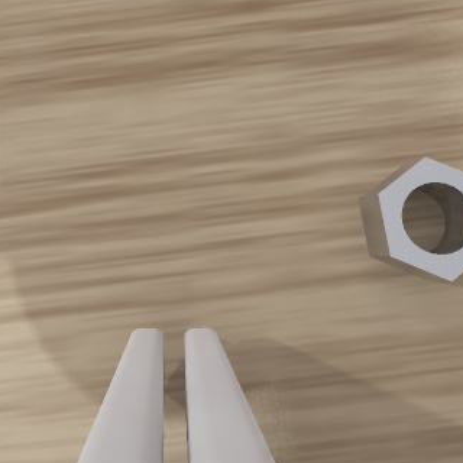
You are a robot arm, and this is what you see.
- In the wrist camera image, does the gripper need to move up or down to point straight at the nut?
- up
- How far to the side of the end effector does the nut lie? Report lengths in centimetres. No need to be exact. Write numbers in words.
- right: five centimetres
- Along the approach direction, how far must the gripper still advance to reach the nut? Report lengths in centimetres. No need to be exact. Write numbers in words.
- one centimetre
